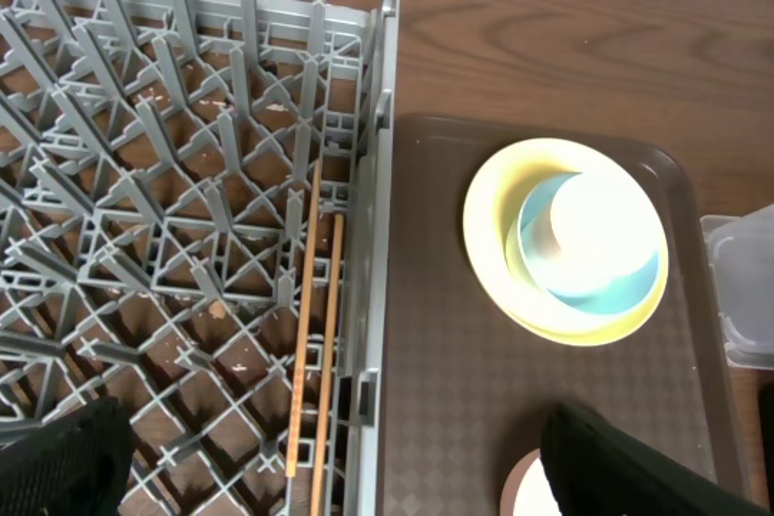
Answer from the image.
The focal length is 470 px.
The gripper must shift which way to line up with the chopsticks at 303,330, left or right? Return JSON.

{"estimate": "left"}

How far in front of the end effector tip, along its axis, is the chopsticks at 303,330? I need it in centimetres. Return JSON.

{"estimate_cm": 21.3}

